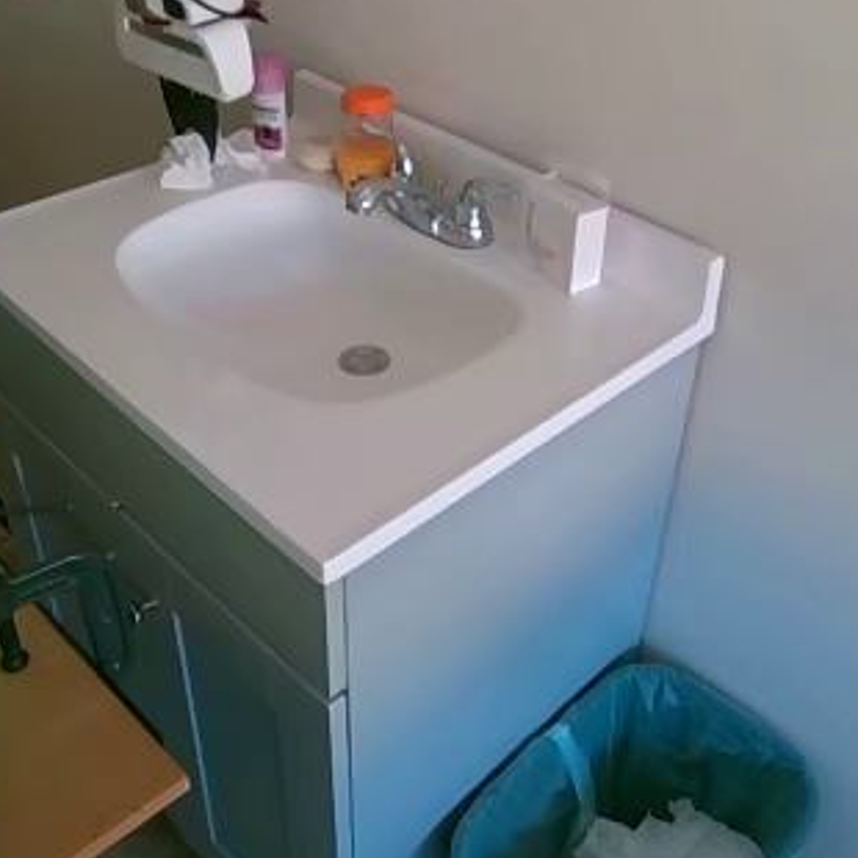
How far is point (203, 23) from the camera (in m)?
1.036
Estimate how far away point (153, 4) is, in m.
1.048
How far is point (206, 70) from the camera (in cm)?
107.0
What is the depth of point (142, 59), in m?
1.154
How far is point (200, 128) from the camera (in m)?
1.145
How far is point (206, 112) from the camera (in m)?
1.138
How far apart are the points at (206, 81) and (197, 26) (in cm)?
5.9
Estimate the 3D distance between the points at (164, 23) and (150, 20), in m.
0.017
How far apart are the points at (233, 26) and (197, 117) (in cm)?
12.4
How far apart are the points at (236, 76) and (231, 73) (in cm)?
0.7
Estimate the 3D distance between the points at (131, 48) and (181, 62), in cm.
9.8
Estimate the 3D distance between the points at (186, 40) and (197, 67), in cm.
2.9
